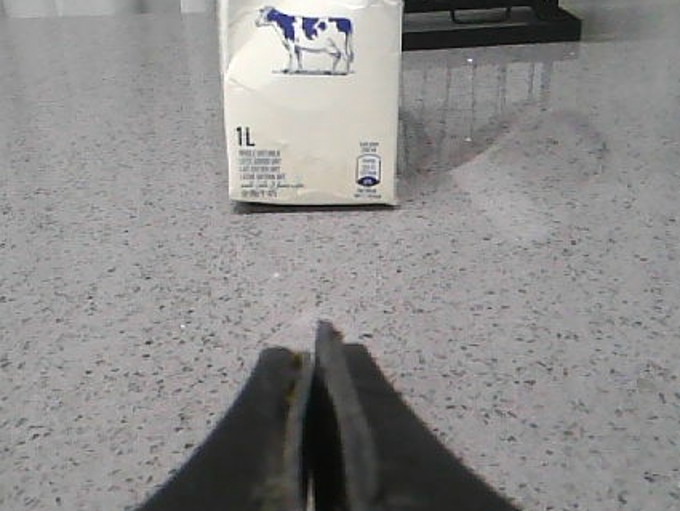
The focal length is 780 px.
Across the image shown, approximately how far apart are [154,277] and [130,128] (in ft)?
0.581

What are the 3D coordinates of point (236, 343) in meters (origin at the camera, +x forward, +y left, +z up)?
(0.260, 0.034, -0.029)

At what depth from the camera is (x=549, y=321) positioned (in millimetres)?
268

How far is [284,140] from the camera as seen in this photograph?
12.89 inches

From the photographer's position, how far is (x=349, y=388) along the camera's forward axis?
10.4 centimetres

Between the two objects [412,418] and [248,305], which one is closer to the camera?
[412,418]

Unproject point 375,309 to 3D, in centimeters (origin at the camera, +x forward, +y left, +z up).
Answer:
(27.6, -1.2, -1.9)

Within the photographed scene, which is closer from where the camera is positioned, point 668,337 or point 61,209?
point 668,337

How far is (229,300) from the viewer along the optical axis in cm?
28.3

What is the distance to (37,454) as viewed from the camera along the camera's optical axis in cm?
21.6

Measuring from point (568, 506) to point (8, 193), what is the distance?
29.1cm

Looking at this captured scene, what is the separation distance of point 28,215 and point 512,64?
0.339 metres

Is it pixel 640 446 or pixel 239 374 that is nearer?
pixel 640 446

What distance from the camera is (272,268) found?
30.3 cm

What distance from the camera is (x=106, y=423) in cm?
22.7

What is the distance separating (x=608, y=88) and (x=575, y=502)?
346 millimetres

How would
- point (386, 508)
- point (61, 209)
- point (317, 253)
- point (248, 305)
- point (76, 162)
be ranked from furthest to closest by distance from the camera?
point (76, 162), point (61, 209), point (317, 253), point (248, 305), point (386, 508)

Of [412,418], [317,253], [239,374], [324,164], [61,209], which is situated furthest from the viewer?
[61,209]

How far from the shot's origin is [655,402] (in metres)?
0.231

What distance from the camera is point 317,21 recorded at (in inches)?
11.96

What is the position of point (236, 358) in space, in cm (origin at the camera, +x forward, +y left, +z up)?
(25.3, 3.3, -3.3)

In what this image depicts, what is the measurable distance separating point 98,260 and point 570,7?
542 millimetres

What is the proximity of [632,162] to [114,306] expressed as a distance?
253mm
